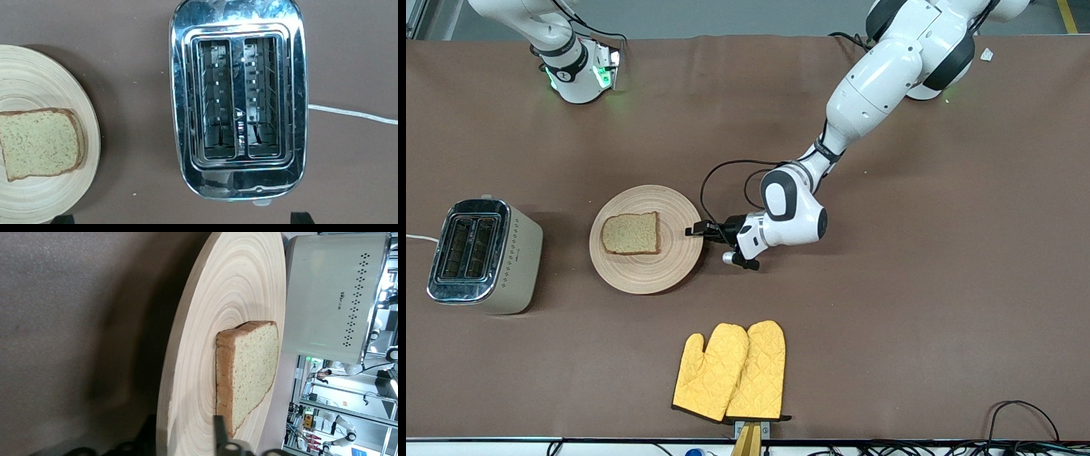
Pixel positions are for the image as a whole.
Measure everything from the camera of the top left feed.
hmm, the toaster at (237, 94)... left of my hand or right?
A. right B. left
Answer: A.
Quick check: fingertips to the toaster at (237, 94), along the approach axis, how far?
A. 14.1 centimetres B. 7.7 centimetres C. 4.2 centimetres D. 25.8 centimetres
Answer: D.
